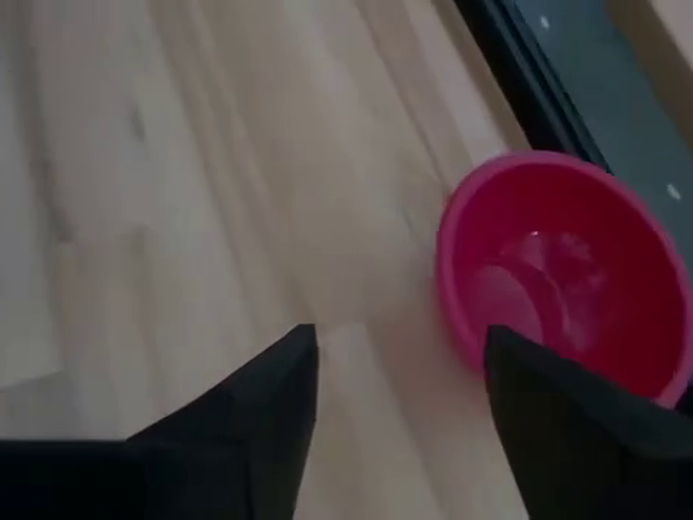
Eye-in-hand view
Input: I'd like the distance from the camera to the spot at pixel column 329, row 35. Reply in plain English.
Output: Roughly 10.2 inches from the viewpoint.
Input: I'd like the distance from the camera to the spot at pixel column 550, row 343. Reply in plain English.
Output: Roughly 8.5 inches from the viewpoint.
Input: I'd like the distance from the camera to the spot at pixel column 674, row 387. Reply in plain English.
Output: Roughly 6.9 inches from the viewpoint.
